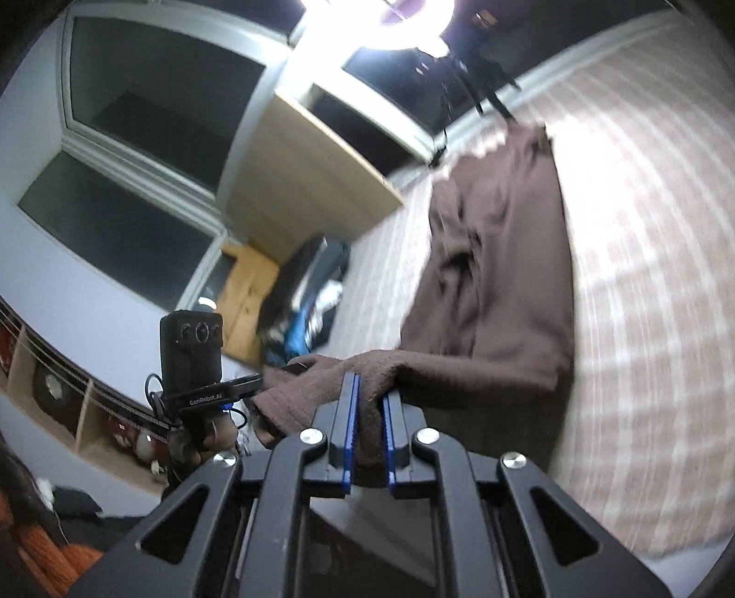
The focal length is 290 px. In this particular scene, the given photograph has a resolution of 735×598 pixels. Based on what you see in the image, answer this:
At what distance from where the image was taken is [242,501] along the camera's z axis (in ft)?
0.204

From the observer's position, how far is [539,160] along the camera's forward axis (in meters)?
0.282

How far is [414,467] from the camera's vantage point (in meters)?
0.072

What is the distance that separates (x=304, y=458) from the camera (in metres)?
0.071

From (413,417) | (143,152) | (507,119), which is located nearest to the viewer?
(413,417)

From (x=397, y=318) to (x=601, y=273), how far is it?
0.300 m

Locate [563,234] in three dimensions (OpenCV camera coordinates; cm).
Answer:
(17.8, -5.9, 20.9)

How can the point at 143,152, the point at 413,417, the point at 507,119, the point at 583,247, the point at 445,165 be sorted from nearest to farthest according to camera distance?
the point at 413,417 < the point at 583,247 < the point at 507,119 < the point at 445,165 < the point at 143,152

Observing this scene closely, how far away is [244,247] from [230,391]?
0.940 metres

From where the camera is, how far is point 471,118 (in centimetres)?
53.2

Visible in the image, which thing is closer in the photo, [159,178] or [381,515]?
[381,515]

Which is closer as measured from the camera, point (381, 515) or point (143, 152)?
point (381, 515)

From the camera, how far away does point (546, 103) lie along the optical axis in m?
0.340

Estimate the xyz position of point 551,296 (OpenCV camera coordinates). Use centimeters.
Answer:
(14.0, -0.3, 18.6)

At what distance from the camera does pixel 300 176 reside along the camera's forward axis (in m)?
0.671

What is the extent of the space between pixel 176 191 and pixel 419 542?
1.247 metres

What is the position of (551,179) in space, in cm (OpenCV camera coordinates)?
(20.6, -13.5, 25.1)

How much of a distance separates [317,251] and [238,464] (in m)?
0.671

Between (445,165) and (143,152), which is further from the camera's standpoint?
(143,152)

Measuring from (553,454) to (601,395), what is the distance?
2.28 inches

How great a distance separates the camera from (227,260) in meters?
1.010

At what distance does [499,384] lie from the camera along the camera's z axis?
0.467 ft

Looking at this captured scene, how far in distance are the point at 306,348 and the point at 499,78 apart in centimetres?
75.3
